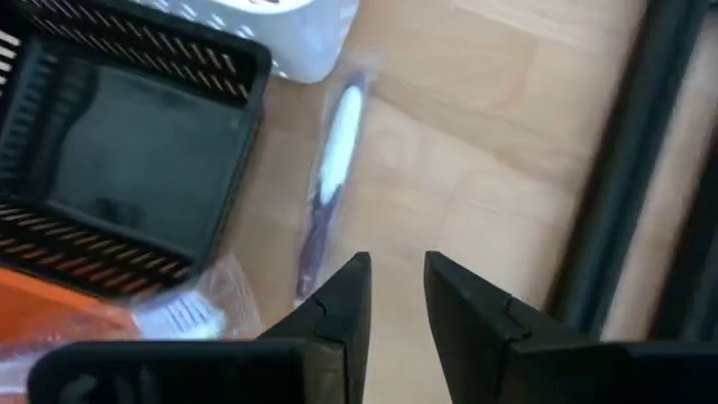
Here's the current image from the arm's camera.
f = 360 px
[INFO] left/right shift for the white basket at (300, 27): Left 2.9 cm.
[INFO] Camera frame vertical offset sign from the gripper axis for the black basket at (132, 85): Up.
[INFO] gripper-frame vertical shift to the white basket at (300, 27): Up 6.7 cm.
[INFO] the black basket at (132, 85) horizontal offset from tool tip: Left 12.8 cm.
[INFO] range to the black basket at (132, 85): 18.5 cm.
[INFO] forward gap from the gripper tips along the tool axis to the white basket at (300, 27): 2.6 cm.
